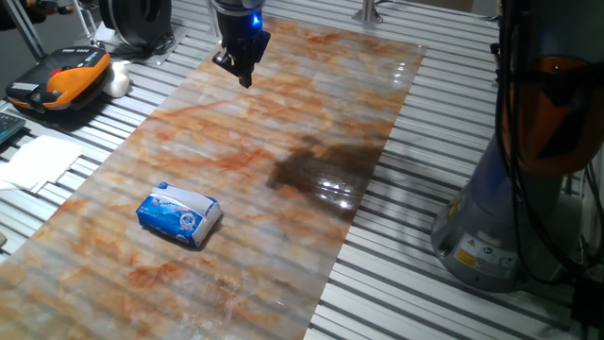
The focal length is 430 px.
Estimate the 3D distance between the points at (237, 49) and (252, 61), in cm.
5.6
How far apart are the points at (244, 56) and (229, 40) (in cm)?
4.8
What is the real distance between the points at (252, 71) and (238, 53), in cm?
6.6
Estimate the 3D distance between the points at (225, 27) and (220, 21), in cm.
1.3
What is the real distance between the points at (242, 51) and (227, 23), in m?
0.063
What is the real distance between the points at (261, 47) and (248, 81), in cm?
7.3
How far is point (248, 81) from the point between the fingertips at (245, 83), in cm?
0.8
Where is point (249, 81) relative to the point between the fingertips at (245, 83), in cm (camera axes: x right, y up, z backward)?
0.8, 0.3, 0.6
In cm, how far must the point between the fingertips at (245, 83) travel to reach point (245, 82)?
2.0
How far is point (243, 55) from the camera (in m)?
0.766
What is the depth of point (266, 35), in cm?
79.7
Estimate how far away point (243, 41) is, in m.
0.755
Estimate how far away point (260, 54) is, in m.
0.812
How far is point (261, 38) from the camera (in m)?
0.797
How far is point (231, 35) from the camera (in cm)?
72.0
